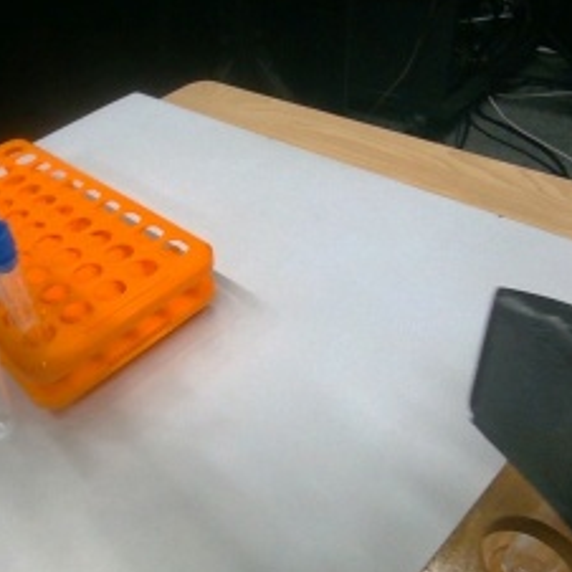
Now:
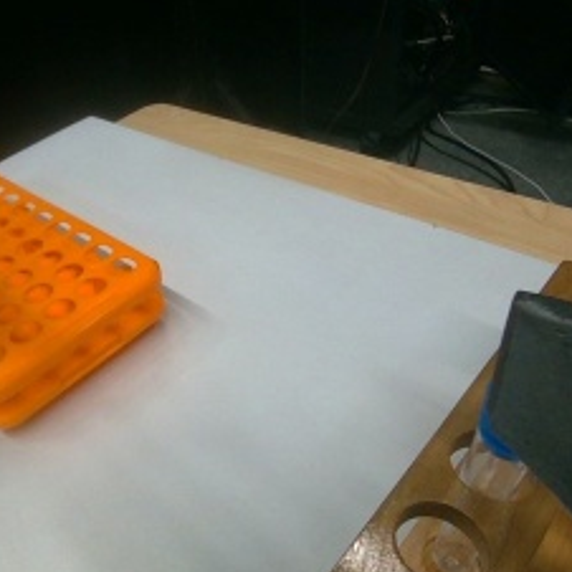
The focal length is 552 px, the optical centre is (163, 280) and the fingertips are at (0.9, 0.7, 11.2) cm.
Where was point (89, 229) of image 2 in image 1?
[138, 209]
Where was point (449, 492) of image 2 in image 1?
[539, 507]
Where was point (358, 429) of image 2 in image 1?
[416, 426]
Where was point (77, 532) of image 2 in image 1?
[124, 518]
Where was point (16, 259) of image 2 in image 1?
[64, 237]
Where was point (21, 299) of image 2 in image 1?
[70, 279]
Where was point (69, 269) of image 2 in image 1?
[118, 250]
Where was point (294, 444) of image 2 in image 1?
[348, 438]
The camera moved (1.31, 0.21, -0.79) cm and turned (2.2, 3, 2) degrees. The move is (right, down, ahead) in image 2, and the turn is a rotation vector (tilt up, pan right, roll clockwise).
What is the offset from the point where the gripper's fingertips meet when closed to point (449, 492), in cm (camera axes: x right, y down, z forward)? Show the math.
In image 1: (539, 507)
Lens distortion: small
With the camera's turn undone = (539, 507) rotated by (-2.2, -3, -2) degrees = (511, 511)
Disparity in x = 511 - 449 = 62 px
Pixels from centre = 511 - 163 = 348 px
Depth = (focal length × move right - pixels from centre × move ahead) / disparity = (552 × 1.31 - 348 × (-0.79)) / 62 = (723.12 - (-274.92)) / 62 = 998.04 / 62 = 16.1 cm
Right of the camera = (x - centre x) × depth / focal length = (449 - 163) × 16.1 / 552 = 8.3 cm
Down from the camera = (y - centre y) × depth / focal length = (492 - 280) × 16.1 / 552 = 6.2 cm
Offset = (right, down, depth) - fingertips = (8.3, 6.2, 16.1) - (0.9, 0.7, 11.2) = (7.4, 5.5, 4.9) cm
Between the fingers? no
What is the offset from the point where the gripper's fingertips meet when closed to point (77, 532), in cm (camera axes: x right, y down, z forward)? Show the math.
In image 1: (124, 518)
Lens distortion: small
With the camera's turn undone = (124, 518) rotated by (-2.2, -3, -2) degrees = (103, 547)
Disparity in x = 103 - 77 = 26 px
Pixels from centre = 103 - 163 = -60 px
Depth = (focal length × move right - pixels from centre × move ahead) / disparity = (552 × 1.31 - (-60) × (-0.79)) / 26 = (723.12 - 47.4) / 26 = 675.72 / 26 = 26.0 cm
Right of the camera = (x - centre x) × depth / focal length = (77 - 163) × 26.0 / 552 = -4.1 cm
Down from the camera = (y - centre y) × depth / focal length = (532 - 280) × 26.0 / 552 = 11.9 cm
Offset = (right, down, depth) - fingertips = (-4.1, 11.9, 26.0) - (0.9, 0.7, 11.2) = (-5.0, 11.2, 14.8) cm
Between the fingers? no
